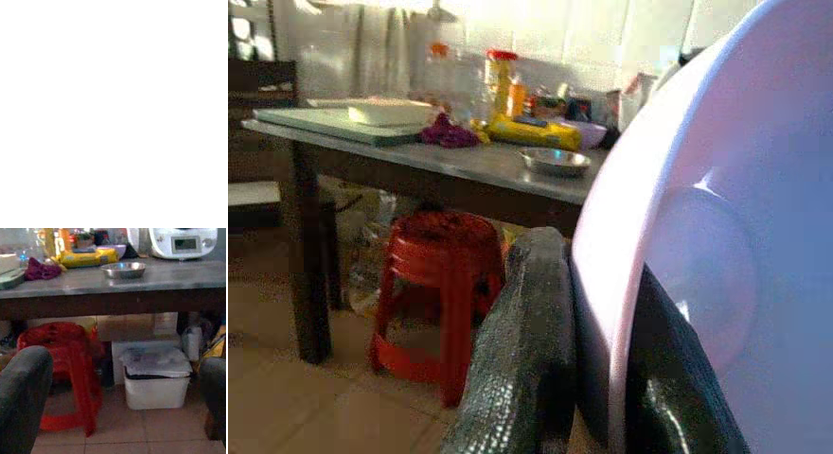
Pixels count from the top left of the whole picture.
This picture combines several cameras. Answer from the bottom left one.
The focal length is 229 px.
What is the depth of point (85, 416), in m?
1.01
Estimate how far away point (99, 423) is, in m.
1.12
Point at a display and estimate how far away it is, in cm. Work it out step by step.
Pixel: (186, 244)
Edges: (175, 244), (196, 244)
Size in the image = 196 - 175 = 21 px
Physical size ≈ 8.6 cm
Distance = focal length * physical size / size in the image = 229 * 8.6 / 21 = 93.8 cm
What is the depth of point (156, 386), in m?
1.08
